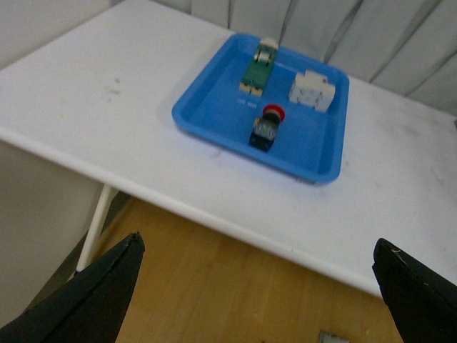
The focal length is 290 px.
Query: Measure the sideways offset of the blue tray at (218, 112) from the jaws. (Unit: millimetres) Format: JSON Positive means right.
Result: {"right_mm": -25}
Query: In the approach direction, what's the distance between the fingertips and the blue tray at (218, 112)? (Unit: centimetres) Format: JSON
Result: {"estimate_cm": 39.2}
